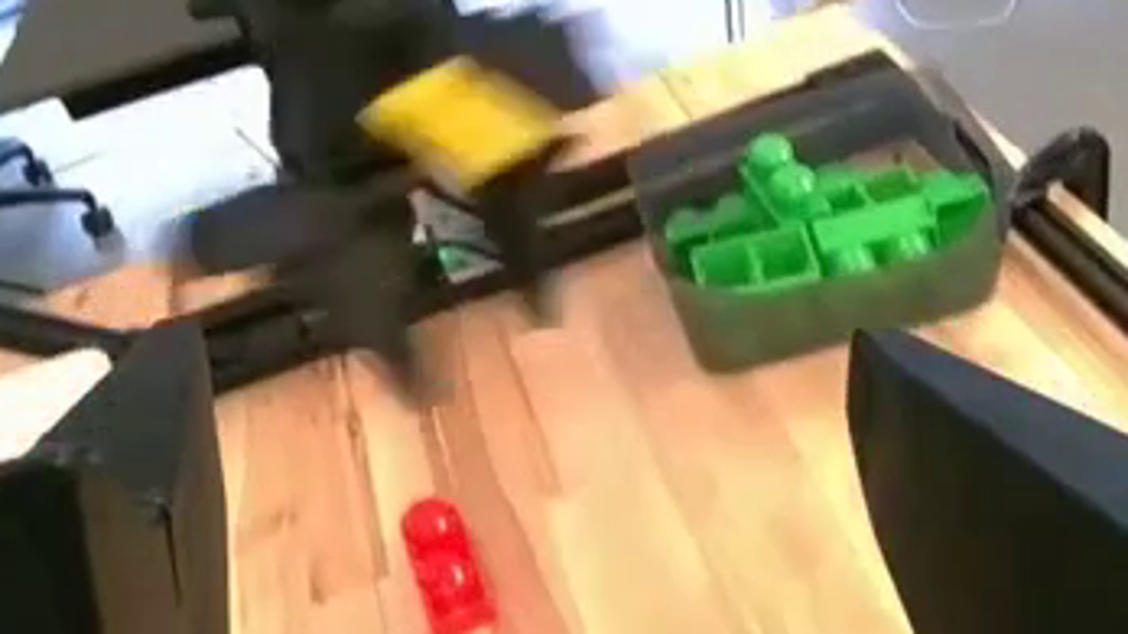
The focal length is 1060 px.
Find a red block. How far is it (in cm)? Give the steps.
Position in the image: (430, 528)
Opposite edges: (424, 503), (467, 633)
Apparent span = √((467 − 424)² + (633 − 503)²) = 137 px
Actual span ≈ 6.7 cm
Distance from the camera = focal length × actual span ÷ apparent span = 1060 × 6.7 ÷ 137 = 51.8 cm
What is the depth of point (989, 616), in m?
0.079
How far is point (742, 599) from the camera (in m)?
0.494
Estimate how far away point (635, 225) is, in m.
0.708
